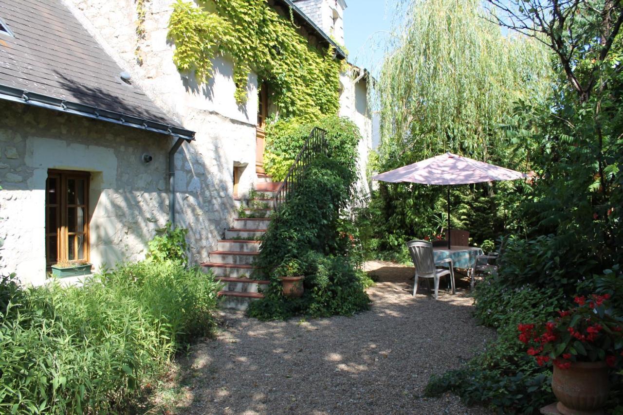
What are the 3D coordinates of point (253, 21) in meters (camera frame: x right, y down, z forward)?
(-1.02, -3.26, 8.05)

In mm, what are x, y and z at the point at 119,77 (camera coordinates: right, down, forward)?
(-2714, -1849, 6504)

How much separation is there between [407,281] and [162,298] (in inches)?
206

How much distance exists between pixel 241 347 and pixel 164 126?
302 cm

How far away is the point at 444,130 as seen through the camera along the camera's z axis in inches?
383

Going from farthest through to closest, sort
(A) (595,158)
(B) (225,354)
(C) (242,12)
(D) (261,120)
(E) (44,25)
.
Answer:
(D) (261,120), (C) (242,12), (E) (44,25), (B) (225,354), (A) (595,158)

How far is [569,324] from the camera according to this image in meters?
2.55

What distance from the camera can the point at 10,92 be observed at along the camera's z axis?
4242 millimetres

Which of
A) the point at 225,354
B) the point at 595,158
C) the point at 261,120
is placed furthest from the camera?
the point at 261,120

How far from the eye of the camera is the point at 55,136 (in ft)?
16.6

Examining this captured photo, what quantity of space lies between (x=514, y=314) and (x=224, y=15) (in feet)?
20.3

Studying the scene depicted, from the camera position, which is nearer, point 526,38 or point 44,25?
point 44,25

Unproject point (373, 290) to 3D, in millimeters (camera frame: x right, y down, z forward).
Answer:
(1035, 1399, 7715)

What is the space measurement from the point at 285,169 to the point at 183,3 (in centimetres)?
347

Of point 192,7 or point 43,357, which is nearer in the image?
point 43,357

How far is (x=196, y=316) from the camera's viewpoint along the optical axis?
4957mm

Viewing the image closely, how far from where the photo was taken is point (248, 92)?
845cm

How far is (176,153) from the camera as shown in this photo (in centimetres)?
678

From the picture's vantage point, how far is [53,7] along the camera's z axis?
22.0 ft

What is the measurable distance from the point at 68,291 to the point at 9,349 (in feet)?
6.18

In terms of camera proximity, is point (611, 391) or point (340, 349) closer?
point (611, 391)

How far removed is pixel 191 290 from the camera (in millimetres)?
4883

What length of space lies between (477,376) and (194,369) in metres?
2.42
